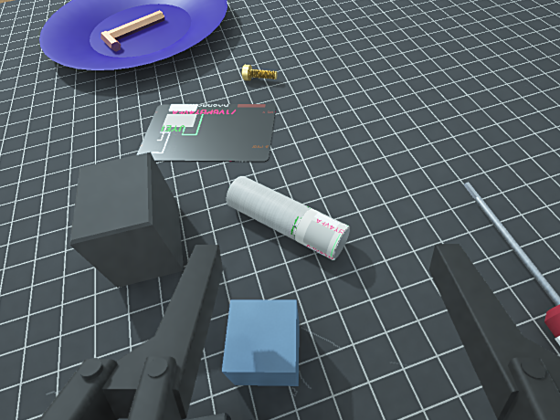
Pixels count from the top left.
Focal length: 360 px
Which one is deeper in the image, the block at pixel (x=262, y=342) or the hex key at pixel (x=130, y=29)?
(A) the hex key
(B) the block
Answer: (A) the hex key
Which is nearer to us in this shot, the battery at pixel (x=289, y=216) or the plate at pixel (x=125, y=5)?
(A) the battery
(B) the plate
Answer: (A) the battery
What distance is the card at pixel (x=210, y=132) from the camera at?
(A) 16.8 centimeters
(B) 11.7 centimeters
(C) 8.1 centimeters
(D) 24.2 centimeters
Answer: (D) 24.2 centimeters
distance camera the bolt at pixel (x=257, y=74)
(A) 26.5 centimeters
(B) 3.2 centimeters
(C) 6.4 centimeters
(D) 13.1 centimeters
Answer: (A) 26.5 centimeters
what is distance of the spot at pixel (x=14, y=248) to the camera
(A) 35.4 centimeters
(B) 61.7 centimeters
(C) 20.3 centimeters
(D) 107.6 centimeters
Answer: (C) 20.3 centimeters
Tell me the distance between the spot at pixel (x=228, y=150) and the block at pixel (x=262, y=342).
(A) 21.4 centimeters
(B) 13.1 centimeters
Answer: (B) 13.1 centimeters
Work out which of the spot at pixel (x=215, y=94) and the spot at pixel (x=93, y=5) is closer to the camera.
(A) the spot at pixel (x=93, y=5)
(B) the spot at pixel (x=215, y=94)
Answer: (B) the spot at pixel (x=215, y=94)
Who's closer to the camera, the spot at pixel (x=228, y=150) or the spot at pixel (x=104, y=78)?
(A) the spot at pixel (x=228, y=150)
(B) the spot at pixel (x=104, y=78)
Answer: (A) the spot at pixel (x=228, y=150)
